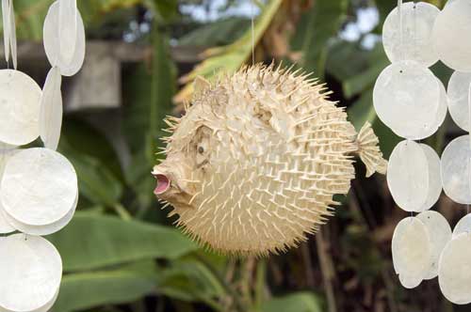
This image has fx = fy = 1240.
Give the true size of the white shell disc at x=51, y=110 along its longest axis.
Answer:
About 6.5cm.
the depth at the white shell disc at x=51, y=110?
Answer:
About 99.1cm.
